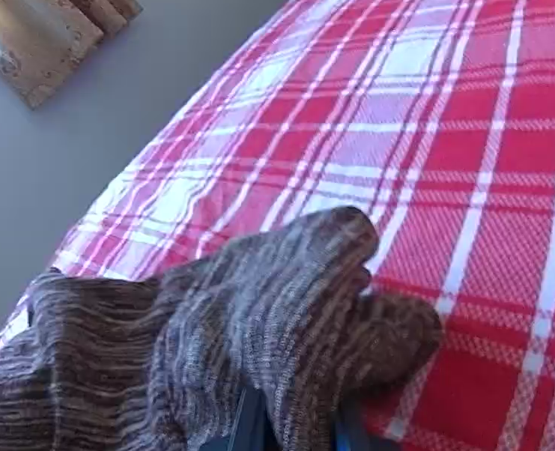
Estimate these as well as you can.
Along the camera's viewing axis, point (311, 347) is 10.7cm out.
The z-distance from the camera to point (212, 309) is 15.0cm.
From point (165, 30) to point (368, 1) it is 97.7cm.
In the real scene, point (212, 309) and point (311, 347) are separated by 5.3cm, point to point.
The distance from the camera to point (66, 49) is 97.5cm.
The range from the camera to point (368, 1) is 43.8cm.
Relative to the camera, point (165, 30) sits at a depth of 124.9cm.
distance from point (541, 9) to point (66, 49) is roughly 103.4cm
